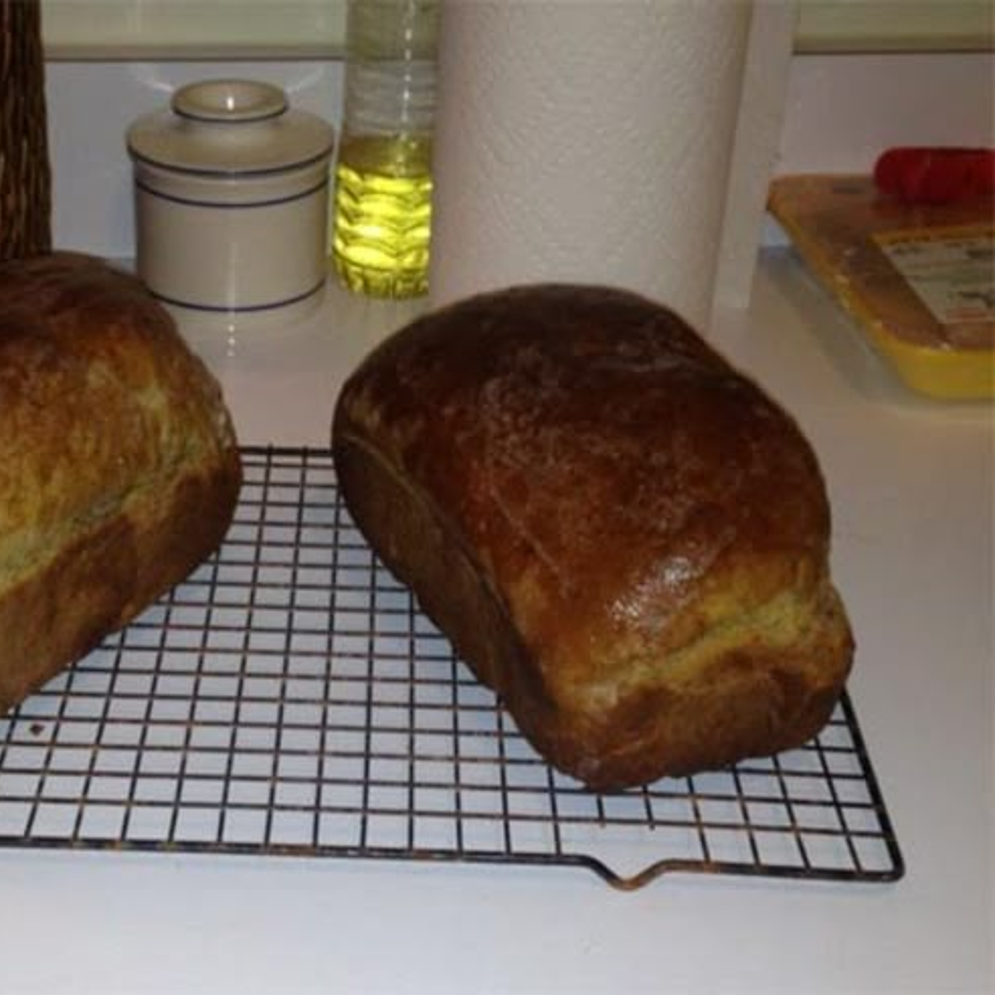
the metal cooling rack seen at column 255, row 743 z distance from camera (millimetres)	863
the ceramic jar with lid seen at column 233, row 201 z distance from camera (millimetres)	1073
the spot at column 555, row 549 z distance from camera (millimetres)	836
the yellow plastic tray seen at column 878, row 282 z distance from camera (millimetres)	1115
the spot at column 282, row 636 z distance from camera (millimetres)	915
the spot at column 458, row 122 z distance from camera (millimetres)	996
